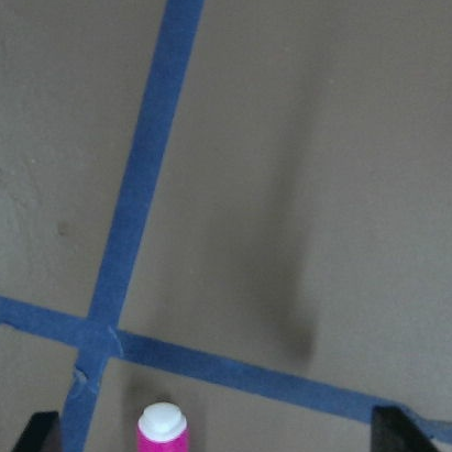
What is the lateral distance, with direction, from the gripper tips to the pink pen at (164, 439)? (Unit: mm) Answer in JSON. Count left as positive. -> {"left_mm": 15}
